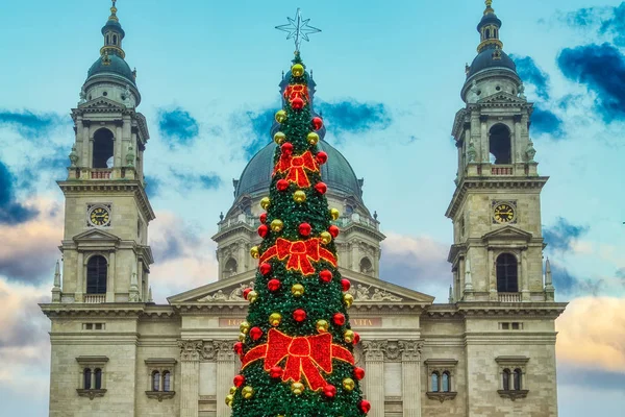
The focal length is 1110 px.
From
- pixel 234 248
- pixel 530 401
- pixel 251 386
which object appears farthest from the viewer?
pixel 234 248

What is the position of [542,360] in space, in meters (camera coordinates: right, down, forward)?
(12.87, 8.49, 61.97)

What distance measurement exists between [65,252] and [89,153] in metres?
6.06

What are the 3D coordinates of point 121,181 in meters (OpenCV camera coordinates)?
(-11.15, -1.55, 64.56)

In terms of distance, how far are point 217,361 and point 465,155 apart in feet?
64.2

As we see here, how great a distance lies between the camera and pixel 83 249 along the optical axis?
6384 cm

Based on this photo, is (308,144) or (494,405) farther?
(494,405)

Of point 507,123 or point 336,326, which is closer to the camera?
point 336,326

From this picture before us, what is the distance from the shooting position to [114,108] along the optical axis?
65.9 meters

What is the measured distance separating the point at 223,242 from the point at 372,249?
10.6 meters

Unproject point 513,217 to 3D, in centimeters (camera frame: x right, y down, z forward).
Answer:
(1168, 52, 6444)

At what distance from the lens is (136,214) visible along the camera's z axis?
6531cm

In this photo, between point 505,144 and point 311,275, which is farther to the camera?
point 505,144

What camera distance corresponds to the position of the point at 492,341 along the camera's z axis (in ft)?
204

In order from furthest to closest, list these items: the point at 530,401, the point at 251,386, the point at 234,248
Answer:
the point at 234,248
the point at 530,401
the point at 251,386

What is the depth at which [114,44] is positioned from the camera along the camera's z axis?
227 feet

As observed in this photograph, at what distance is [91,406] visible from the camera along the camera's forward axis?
61281 millimetres

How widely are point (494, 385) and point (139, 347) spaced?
20.1 m

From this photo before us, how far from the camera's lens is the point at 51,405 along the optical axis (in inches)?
2418

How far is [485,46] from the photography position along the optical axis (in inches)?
2687

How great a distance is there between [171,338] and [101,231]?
7.34 meters

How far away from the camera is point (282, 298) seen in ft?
82.1

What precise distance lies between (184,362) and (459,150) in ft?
71.7
